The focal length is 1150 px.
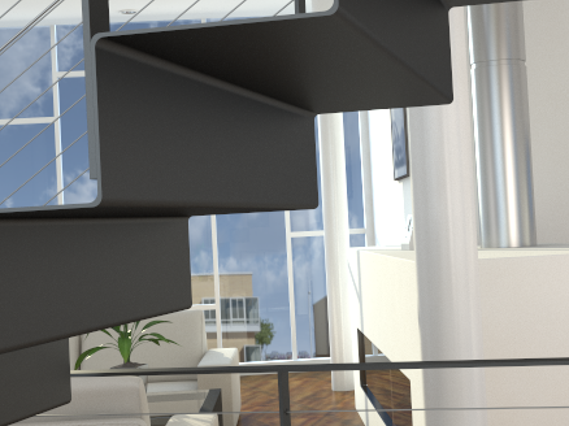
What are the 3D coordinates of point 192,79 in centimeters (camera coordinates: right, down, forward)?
(-11, -16, 141)

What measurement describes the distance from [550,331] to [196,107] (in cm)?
217

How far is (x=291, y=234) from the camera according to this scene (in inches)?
305

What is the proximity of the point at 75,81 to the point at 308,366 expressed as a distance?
596 cm

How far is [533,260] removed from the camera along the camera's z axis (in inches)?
132

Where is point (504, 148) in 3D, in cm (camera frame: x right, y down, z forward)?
(84, -25, 438)

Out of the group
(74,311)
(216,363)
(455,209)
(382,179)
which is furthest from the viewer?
(382,179)

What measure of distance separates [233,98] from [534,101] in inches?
151

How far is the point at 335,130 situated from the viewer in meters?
6.74

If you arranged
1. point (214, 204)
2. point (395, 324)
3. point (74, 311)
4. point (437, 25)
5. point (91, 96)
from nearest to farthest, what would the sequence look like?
1. point (91, 96)
2. point (214, 204)
3. point (74, 311)
4. point (437, 25)
5. point (395, 324)

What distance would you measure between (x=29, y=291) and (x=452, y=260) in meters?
1.34

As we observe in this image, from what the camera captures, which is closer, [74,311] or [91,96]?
[91,96]

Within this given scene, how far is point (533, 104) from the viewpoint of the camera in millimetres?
5199

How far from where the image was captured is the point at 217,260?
7.74 meters

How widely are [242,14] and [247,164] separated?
244 inches

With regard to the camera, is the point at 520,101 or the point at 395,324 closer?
the point at 395,324

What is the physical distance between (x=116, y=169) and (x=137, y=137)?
69 mm

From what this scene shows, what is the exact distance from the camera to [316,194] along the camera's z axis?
6.59 ft

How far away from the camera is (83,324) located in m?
1.65

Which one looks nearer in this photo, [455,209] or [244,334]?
[455,209]

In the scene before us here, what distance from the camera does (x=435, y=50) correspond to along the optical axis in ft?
5.78

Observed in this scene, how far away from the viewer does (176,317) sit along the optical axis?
19.7 feet

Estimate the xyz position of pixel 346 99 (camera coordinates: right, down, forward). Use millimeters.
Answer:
(97, -179, 1805)
